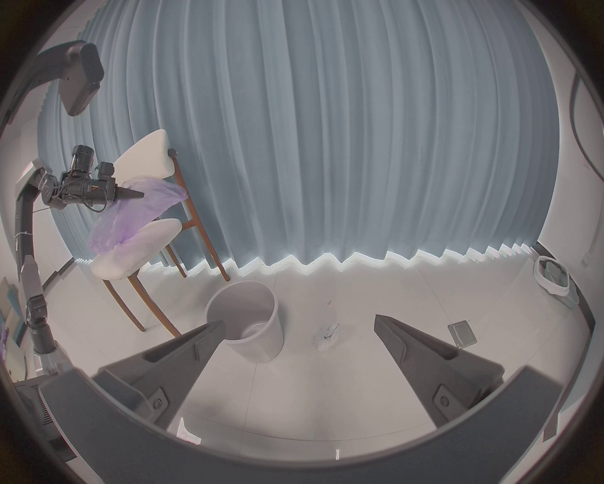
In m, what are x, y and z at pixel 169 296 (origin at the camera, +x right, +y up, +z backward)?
(-0.722, -0.290, -0.721)

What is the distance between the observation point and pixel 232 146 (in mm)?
595

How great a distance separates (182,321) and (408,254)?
1.223m

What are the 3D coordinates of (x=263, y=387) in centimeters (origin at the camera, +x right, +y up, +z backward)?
(-12.0, -45.8, -40.9)

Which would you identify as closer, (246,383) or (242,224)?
(246,383)

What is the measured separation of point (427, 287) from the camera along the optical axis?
691mm

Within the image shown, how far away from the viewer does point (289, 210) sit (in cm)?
76.1

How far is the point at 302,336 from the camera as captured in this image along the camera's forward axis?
0.581 meters

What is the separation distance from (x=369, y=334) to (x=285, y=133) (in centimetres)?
84.7

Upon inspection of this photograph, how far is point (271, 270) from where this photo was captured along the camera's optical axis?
0.890 metres

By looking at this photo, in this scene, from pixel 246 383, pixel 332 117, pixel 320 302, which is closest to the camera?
pixel 246 383

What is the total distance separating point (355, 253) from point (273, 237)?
48.5 centimetres

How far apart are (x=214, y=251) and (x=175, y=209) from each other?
29.9 centimetres

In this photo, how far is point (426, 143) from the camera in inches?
20.72

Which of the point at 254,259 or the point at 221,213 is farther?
the point at 254,259

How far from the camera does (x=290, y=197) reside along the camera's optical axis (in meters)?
0.723

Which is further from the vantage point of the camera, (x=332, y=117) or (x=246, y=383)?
(x=332, y=117)

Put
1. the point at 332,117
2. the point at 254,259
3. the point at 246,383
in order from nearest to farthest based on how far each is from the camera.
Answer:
1. the point at 246,383
2. the point at 332,117
3. the point at 254,259

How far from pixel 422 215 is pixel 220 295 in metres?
0.969

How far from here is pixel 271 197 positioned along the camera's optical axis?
2.463ft

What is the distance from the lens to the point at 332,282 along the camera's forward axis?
790 mm

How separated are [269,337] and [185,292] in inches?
24.04

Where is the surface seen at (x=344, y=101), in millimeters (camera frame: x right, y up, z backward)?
(162, 526, -478)
